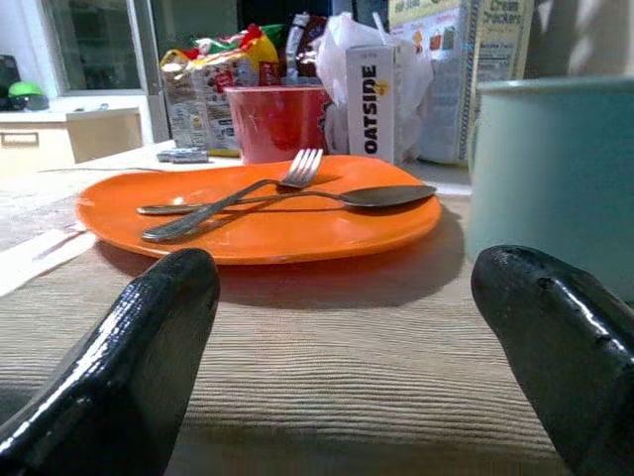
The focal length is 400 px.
Estimate, in the real 3D scene, the distance from the plate at (257, 224) to the spot at (375, 178). Use inches. Roughly is fine.
~5 in
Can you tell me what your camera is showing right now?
Cutlery is resting on an orange dish on a table, with packaged food and other kitchen items behind it and my two black gripper fingers in front.
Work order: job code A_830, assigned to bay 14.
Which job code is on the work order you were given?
Job code A_830
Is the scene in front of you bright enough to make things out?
Yes, the scene is well lit, with bright light coming from the left.
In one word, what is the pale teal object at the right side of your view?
Mug
Which is further off, the spot at (373, 54) or the spot at (103, 361)?
The spot at (373, 54)
how far away is the plate at (257, 224) from the camera in this shot
Use inches. Roughly is fine.
~9 in
Depth order question: does the spot at (303, 18) come after the spot at (407, 147) going away from the camera?
Yes
